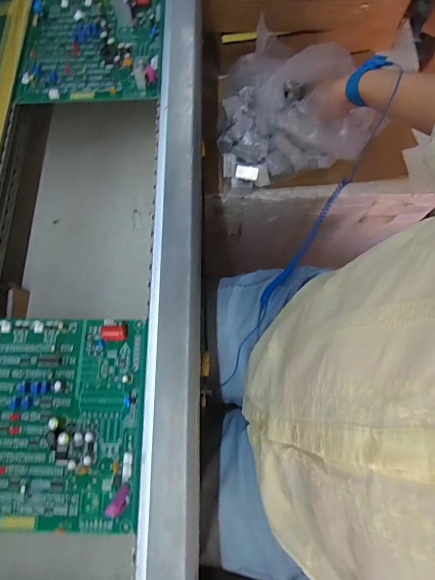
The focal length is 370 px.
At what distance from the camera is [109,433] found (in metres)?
0.347

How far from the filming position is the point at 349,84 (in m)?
0.508

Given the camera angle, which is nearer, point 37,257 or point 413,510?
point 413,510

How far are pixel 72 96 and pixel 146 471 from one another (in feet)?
1.409

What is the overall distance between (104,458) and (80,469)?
2.2 centimetres

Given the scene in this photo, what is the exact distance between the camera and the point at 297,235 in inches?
30.51

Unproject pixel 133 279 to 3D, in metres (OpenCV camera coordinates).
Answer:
(-0.110, -0.015, 0.478)

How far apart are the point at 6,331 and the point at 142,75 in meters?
0.330

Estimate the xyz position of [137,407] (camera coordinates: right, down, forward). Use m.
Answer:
(-0.074, 0.107, 0.352)

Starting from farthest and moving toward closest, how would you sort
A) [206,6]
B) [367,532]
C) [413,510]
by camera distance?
[206,6] > [367,532] > [413,510]

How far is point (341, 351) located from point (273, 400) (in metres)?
0.144

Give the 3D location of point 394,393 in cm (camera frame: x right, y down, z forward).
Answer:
(10.9, 6.2, 24.3)

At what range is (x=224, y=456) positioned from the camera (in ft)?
1.666

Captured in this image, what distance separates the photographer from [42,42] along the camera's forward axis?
456 mm

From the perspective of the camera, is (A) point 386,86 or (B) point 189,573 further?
(A) point 386,86

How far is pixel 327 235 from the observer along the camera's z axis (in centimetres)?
78.5

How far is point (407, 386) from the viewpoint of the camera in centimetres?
23.8

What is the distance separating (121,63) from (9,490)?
1.563ft

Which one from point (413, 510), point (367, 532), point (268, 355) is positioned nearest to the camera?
point (413, 510)

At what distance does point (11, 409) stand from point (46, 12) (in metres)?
0.506

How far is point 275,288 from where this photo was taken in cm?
52.9

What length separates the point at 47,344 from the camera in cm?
36.4

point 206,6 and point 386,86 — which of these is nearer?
point 386,86
